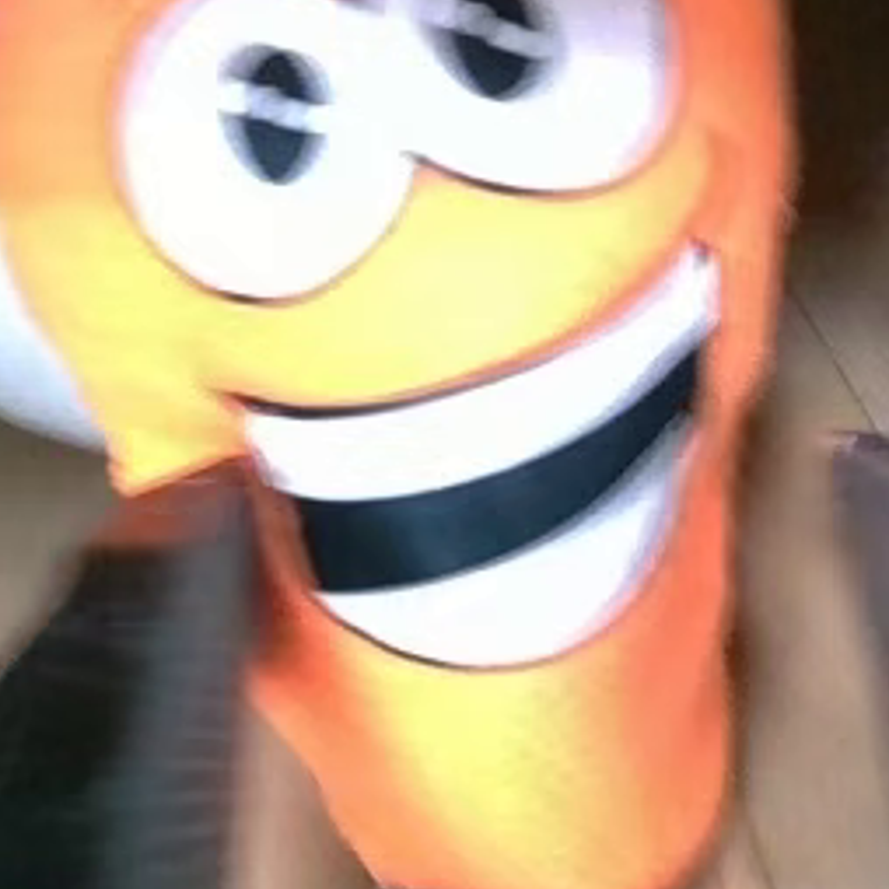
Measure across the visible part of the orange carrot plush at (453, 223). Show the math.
Physical size ≈ 6.0 cm
Opposite edges: (20, 278), (787, 182)
Size in pixels = √((787 - 20)² + (278 - 182)²) = 773 px
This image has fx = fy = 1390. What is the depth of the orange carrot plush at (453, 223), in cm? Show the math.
Distance from the camera = focal length · physical size / size in pixels = 1390 · 6.0 / 773 = 10.8 cm
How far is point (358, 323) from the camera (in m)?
0.101
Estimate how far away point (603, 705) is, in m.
0.109
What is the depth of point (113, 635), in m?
0.078
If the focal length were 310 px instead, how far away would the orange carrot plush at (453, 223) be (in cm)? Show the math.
Distance from the camera = focal length · physical size / size in pixels = 310 · 6.0 / 773 = 2.4 cm
